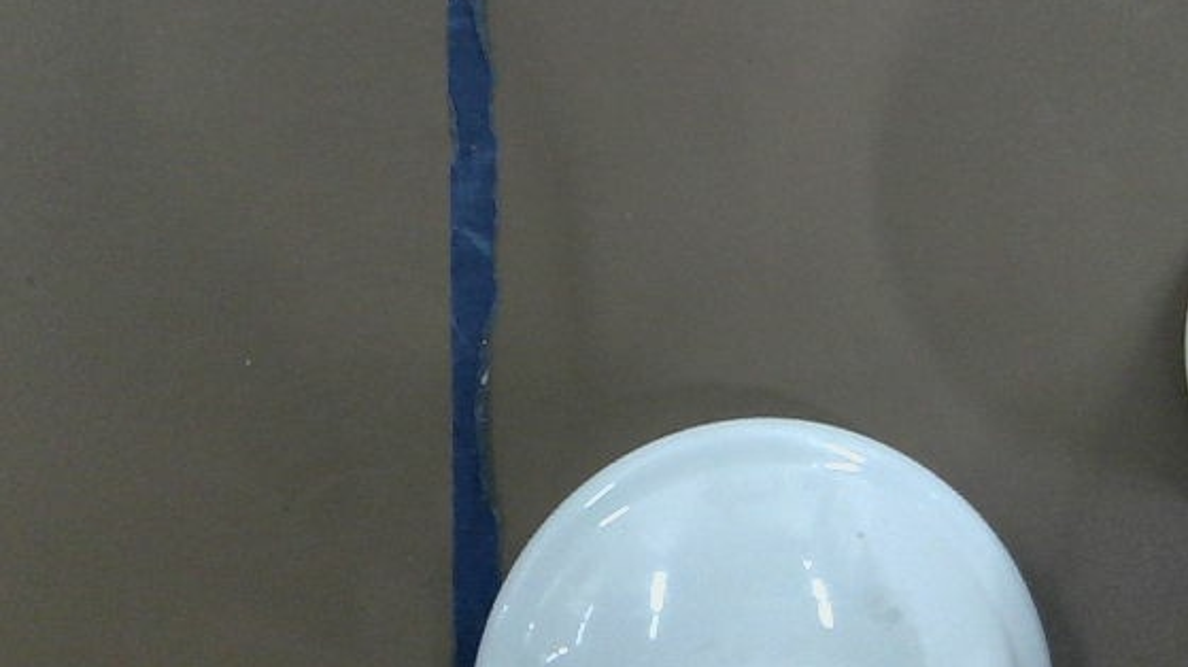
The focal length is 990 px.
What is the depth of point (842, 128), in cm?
20.2
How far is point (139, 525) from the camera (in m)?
0.192
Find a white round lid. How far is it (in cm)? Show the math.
Pixel: (757, 578)
Endpoints: (508, 578), (1021, 578)
Size in the image = 1021 - 508 = 513 px
True size ≈ 9.6 cm
Distance from the camera = focal length · true size / size in the image = 990 · 9.6 / 513 = 18.5 cm
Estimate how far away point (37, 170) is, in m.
0.194
